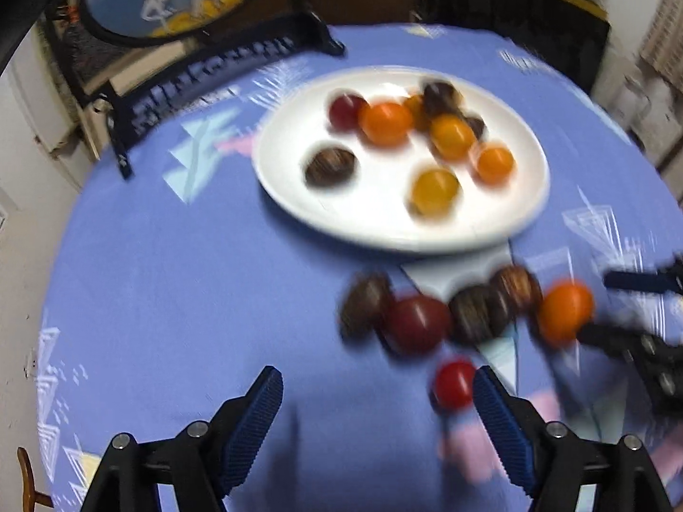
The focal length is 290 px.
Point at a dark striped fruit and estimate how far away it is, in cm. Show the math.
Pixel: (364, 306)
Edges: (345, 341), (383, 272)
Apparent size = sqrt((383 - 345)^2 + (341 - 272)^2) = 79 px
Physical size ≈ 4.4 cm
Depth = focal length * physical size / apparent size = 290 * 4.4 / 79 = 16.2 cm
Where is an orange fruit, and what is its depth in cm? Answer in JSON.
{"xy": [564, 310], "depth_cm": 14.5}
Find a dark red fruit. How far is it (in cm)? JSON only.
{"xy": [419, 322], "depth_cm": 14.8}
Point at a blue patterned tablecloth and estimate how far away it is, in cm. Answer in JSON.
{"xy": [190, 291], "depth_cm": 19.1}
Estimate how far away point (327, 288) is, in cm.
19.2
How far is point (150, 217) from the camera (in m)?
0.223
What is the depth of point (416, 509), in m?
0.135
